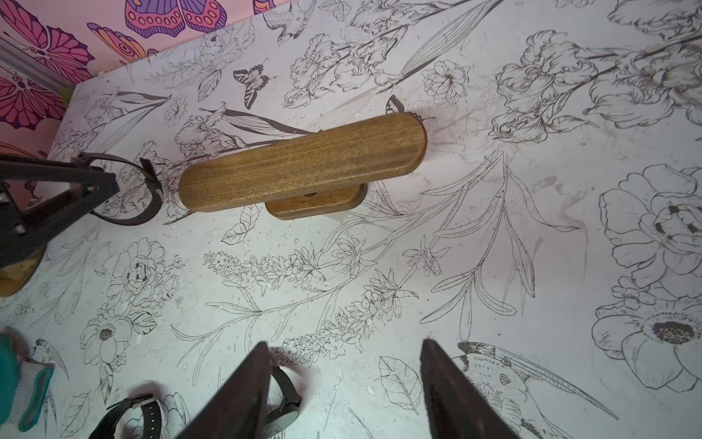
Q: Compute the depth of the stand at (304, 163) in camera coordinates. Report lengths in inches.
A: about 9.0 in
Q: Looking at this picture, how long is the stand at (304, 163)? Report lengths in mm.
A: about 243 mm
